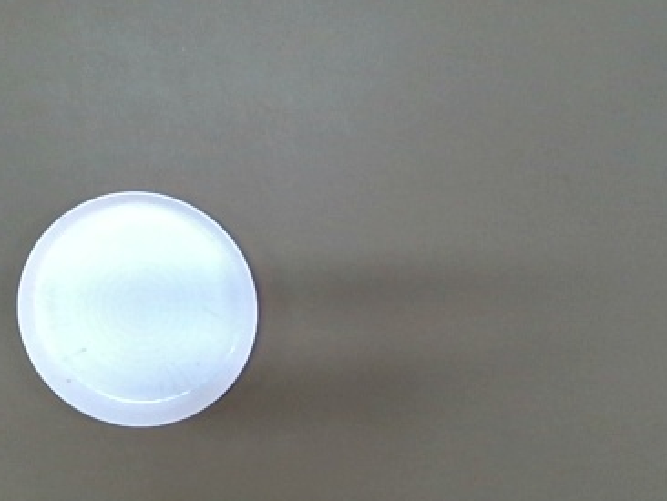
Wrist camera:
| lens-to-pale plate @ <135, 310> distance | 0.535 metres |
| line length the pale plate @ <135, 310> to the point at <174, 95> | 0.166 metres |
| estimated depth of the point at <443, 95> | 0.549 metres |
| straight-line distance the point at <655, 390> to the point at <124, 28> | 0.500 metres |
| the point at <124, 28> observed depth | 0.516 metres |
